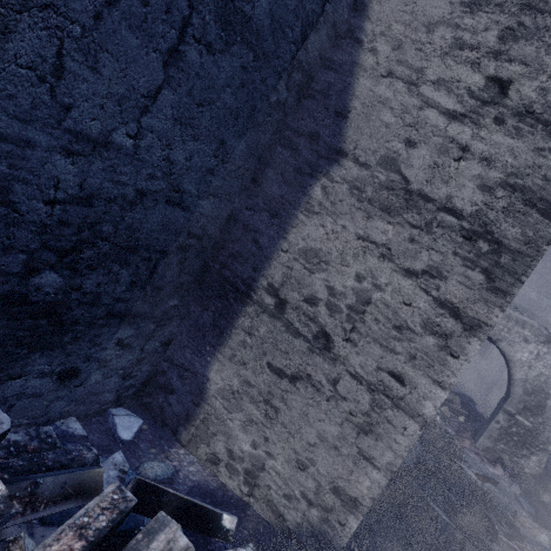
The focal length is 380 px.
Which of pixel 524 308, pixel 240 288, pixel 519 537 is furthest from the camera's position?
pixel 524 308

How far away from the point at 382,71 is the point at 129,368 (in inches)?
140

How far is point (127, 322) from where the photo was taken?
3.26m

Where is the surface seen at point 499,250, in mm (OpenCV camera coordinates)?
(1802, -190, 2923)

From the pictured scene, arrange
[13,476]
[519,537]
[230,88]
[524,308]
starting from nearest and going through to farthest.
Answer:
1. [13,476]
2. [230,88]
3. [519,537]
4. [524,308]

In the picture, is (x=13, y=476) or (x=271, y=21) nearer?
(x=13, y=476)

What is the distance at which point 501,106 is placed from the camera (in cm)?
306

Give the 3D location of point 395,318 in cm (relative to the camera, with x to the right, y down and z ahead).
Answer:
(104, 38, 316)

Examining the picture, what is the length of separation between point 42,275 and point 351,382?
244cm

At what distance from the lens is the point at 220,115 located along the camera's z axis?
2.97m

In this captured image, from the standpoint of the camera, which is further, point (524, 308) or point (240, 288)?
point (524, 308)

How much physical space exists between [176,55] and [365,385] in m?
2.77

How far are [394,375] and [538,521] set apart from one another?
270 inches

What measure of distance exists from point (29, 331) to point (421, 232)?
300 centimetres

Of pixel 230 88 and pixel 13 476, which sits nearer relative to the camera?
pixel 13 476

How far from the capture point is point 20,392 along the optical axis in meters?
2.72

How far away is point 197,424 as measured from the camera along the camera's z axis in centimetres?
374

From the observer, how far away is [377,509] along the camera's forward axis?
3832 millimetres

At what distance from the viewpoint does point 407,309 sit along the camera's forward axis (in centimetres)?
313

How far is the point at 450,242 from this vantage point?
3070mm

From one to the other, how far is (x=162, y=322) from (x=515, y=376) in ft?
33.3

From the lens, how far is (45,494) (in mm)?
2226

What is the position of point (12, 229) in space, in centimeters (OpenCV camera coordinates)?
(-140, -23, 216)
